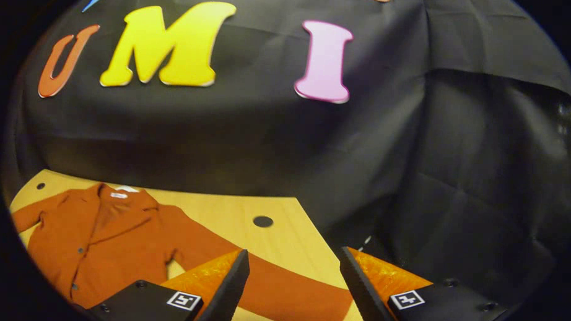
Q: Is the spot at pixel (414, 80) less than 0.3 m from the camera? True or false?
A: false
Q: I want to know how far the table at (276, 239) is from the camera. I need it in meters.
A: approx. 0.41 m
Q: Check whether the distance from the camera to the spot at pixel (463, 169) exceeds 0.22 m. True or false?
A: true
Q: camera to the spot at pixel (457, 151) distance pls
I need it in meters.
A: approx. 0.44 m
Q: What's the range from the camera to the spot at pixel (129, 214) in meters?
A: approx. 0.35 m
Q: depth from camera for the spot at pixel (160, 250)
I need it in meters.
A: approx. 0.29 m
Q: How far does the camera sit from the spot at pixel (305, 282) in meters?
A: approx. 0.29 m
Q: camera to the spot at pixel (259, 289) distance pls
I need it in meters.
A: approx. 0.26 m
